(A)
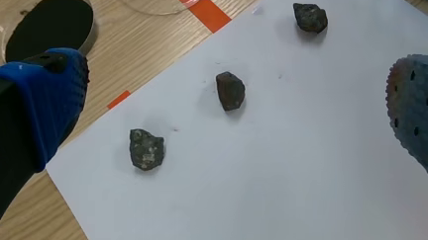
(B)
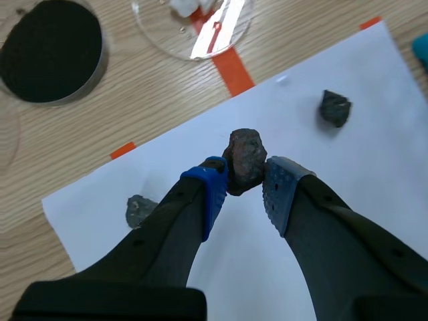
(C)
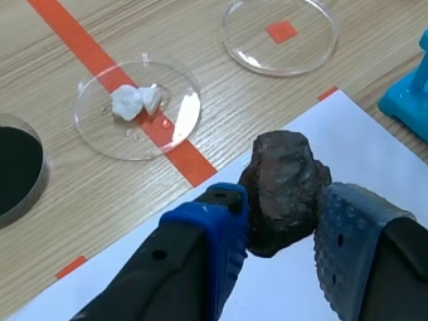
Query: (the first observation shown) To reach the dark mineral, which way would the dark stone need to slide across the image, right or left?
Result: right
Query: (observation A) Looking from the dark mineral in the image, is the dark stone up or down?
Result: down
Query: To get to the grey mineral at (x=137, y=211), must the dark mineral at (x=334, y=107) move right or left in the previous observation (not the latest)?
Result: left
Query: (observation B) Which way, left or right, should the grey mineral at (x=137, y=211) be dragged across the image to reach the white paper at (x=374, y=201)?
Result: right
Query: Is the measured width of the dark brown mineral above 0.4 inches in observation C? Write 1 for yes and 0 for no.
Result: 1
